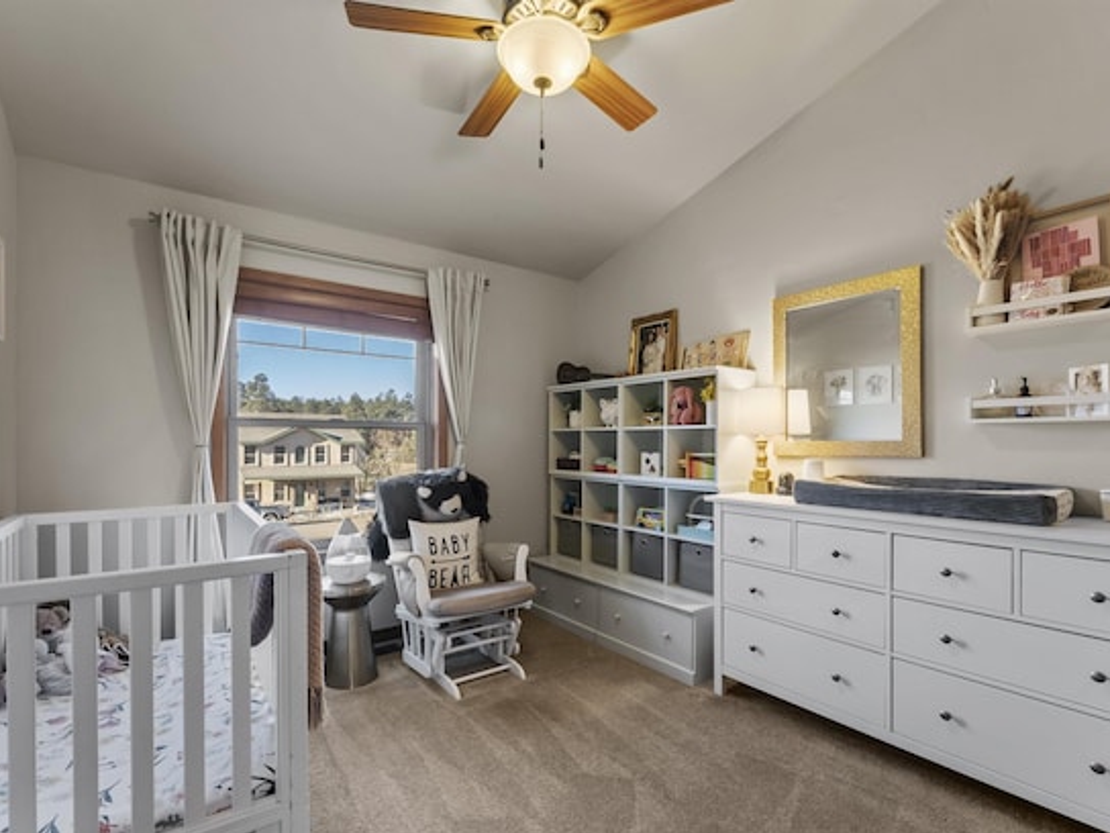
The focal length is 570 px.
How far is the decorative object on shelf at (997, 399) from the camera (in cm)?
218.0
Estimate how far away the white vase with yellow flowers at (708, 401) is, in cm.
292.4
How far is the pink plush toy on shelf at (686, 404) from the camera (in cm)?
307.8
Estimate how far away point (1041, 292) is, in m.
2.025
